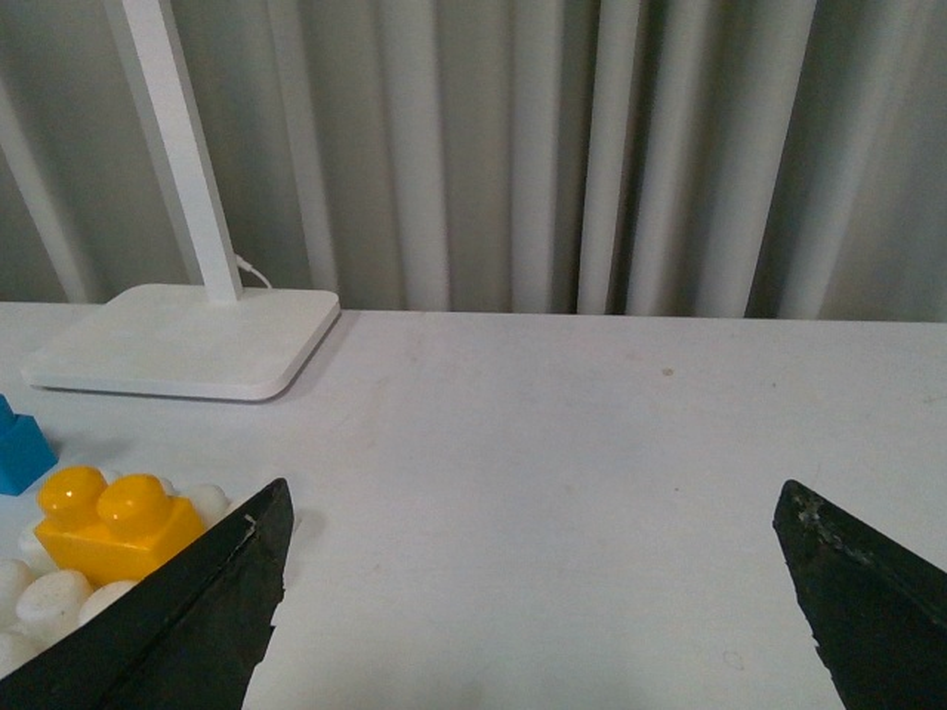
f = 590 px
The yellow block at column 116, row 531 is the target. How far do I shift sideways and vertically to align?
(1) left: 6.4 in and up: 4.7 in (2) right: 6.4 in and up: 4.7 in (3) right: 6.4 in and down: 4.7 in (4) left: 6.4 in and down: 4.7 in
Answer: 4
Along the approach direction, how far is the yellow block at column 116, row 531 past the fingertips?
(1) 4.1 in (2) 8.4 in (3) 5.9 in
Answer: 1
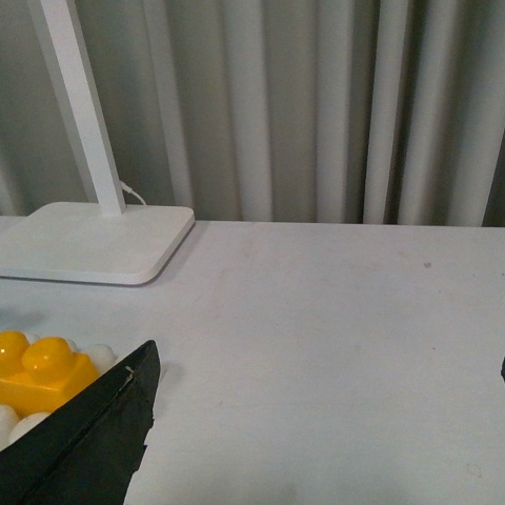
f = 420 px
The yellow block at column 34, row 378 is the target. How far do I shift sideways and vertically to align?
(1) right: 6.4 in and up: 4.8 in (2) right: 6.4 in and down: 4.8 in (3) left: 6.4 in and up: 4.8 in (4) left: 6.4 in and down: 4.8 in
Answer: 4
Along the approach direction, how far is the yellow block at column 34, row 378 past the fingertips?
(1) 2.3 in (2) 1.3 in (3) 4.2 in (4) 7.6 in
Answer: 3
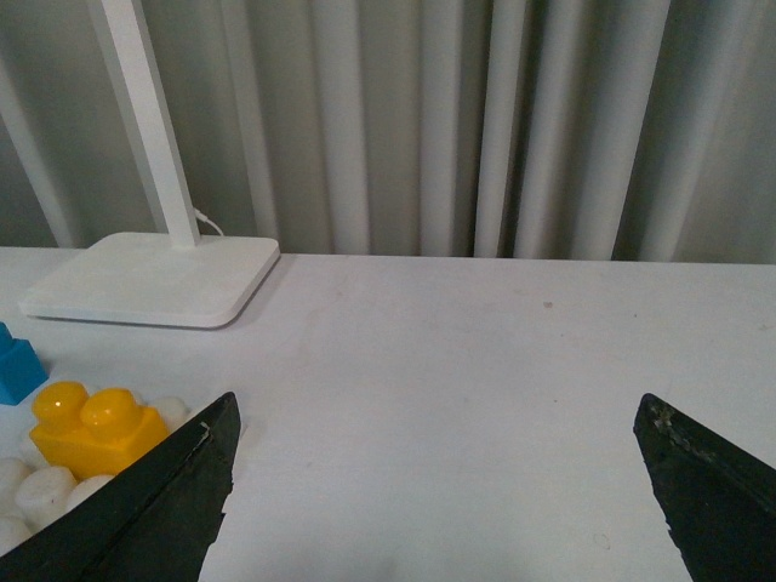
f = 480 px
The yellow block at column 95, row 435 is the target. How far do I shift sideways and vertically to align?
(1) right: 6.5 in and up: 4.8 in (2) left: 6.5 in and up: 4.8 in (3) right: 6.5 in and down: 4.8 in (4) left: 6.5 in and down: 4.8 in
Answer: 4
Along the approach direction, how far is the yellow block at column 95, row 435 past the fingertips?
(1) 4.2 in (2) 25.7 in (3) 14.0 in (4) 7.7 in
Answer: 1
